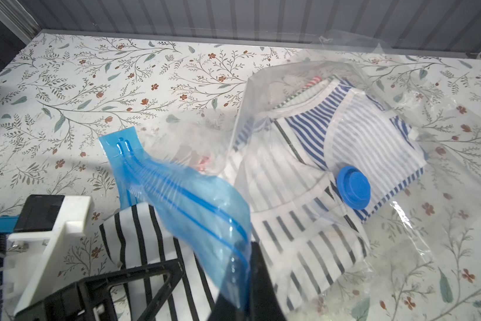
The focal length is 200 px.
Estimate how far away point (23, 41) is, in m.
0.54
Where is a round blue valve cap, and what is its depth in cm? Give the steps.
Position in the image: (353, 187)
Endpoints: (342, 198), (365, 176)
Span in the image = sqrt((365 - 342)^2 + (198 - 176)^2) = 32 px
Real span ≈ 3.8 cm
Depth = focal length * real span / span in the image = 200 * 3.8 / 32 = 23.8 cm
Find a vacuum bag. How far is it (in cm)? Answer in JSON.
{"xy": [452, 163], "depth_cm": 32.7}
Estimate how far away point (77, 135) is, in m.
0.38
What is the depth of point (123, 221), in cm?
25.0
